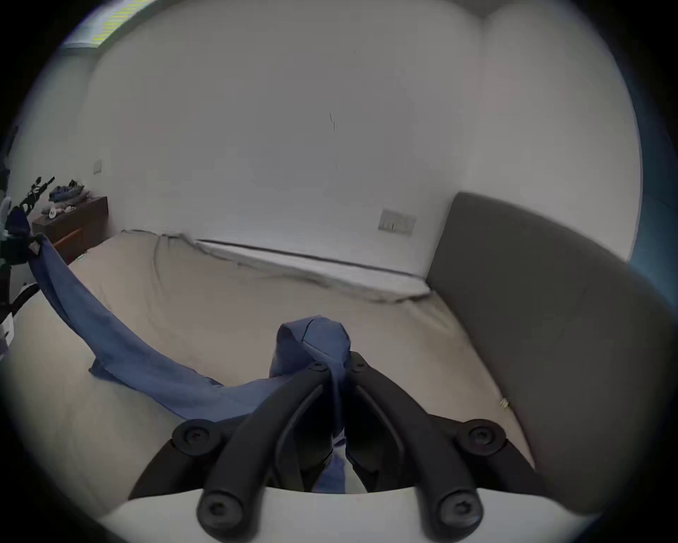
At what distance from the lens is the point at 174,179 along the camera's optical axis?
0.756 metres

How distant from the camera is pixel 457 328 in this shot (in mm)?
667

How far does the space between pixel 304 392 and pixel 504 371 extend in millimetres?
649

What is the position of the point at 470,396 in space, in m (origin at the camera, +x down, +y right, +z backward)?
(0.338, 0.358, -0.400)

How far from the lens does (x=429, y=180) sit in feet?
2.637

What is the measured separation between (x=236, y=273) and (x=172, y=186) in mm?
682

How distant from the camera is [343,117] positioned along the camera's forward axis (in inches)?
26.67

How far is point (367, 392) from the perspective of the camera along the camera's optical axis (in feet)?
0.238

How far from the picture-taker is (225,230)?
2.981 feet

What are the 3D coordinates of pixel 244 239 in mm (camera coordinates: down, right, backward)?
(-163, -480, -939)

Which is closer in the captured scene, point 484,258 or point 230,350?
point 230,350

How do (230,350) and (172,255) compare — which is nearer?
(230,350)

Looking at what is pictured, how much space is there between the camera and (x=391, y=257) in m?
0.995

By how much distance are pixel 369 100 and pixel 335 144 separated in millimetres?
248

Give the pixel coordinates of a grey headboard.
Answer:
[543,330]

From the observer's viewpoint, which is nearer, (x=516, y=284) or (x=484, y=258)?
(x=516, y=284)

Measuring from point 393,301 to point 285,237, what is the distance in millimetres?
575

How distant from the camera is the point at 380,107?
0.652m
